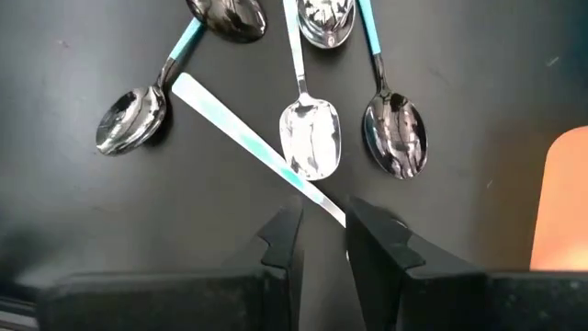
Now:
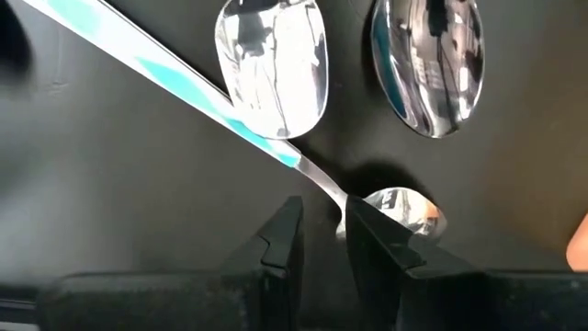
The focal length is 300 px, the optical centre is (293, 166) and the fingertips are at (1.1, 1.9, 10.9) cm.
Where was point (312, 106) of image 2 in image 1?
[332, 157]
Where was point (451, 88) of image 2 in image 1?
[405, 141]
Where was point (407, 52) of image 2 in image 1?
[382, 128]
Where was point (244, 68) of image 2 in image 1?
[295, 135]
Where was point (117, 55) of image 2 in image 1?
[227, 133]
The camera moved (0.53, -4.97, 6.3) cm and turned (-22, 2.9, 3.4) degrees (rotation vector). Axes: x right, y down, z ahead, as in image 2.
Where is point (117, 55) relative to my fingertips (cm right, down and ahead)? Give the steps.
In image 1: (227, 133)
Lens distortion: small
Without the rotation = (227, 133) rotated by (22, -2.9, -3.4) degrees = (195, 9)
Shift in x = 195 - 117 = 78 px
Pixels from centre = 195 - 293 = -98 px
Depth = (focal length × move right - pixels from centre × move ahead) / shift = (300 × 0.53 - (-98) × 6.3) / 78 = (159 - (-617.4)) / 78 = 776.4 / 78 = 10.0 cm
Right of the camera = (x - centre x) × depth / focal length = (117 - 293) × 10.0 / 300 = -5.9 cm
Down from the camera = (y - centre y) × depth / focal length = (55 - 166) × 10.0 / 300 = -3.7 cm
Offset = (right, down, depth) - fingertips = (-5.9, -3.7, 10.0) - (1.1, 1.9, 10.9) = (-7.0, -5.6, -0.9) cm
Between the fingers? no
